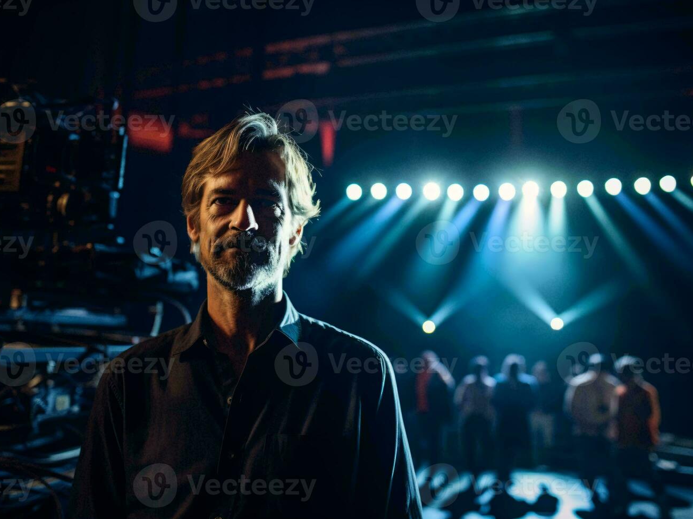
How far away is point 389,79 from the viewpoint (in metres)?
4.93

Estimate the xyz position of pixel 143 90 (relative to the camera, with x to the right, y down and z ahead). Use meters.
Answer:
(-1.97, -1.64, 4.00)

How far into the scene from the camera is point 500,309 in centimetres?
1035

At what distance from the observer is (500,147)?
670 cm

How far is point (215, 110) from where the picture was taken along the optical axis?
4743 millimetres

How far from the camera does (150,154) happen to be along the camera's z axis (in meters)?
3.90

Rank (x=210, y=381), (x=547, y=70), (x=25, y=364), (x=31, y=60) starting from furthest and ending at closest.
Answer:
1. (x=547, y=70)
2. (x=31, y=60)
3. (x=25, y=364)
4. (x=210, y=381)

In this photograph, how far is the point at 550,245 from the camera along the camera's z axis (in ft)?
29.3

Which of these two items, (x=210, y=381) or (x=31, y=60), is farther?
(x=31, y=60)

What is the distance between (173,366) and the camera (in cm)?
130

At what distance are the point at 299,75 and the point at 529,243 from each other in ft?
20.4

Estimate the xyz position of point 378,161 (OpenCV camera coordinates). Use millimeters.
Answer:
(561, -1721, 7362)

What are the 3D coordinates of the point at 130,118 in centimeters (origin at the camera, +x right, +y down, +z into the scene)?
(-187, -122, 356)

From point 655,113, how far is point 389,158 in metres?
3.81

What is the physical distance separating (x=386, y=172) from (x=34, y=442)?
20.3 ft

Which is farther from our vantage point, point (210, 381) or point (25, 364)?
point (25, 364)

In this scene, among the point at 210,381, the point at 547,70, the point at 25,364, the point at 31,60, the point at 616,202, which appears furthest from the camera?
the point at 616,202

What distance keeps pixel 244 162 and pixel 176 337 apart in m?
0.63

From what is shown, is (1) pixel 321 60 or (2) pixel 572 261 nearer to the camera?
(1) pixel 321 60

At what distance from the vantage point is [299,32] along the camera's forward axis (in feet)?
14.8

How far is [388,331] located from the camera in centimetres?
1048

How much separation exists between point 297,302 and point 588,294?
651cm

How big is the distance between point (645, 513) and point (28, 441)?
20.5 ft
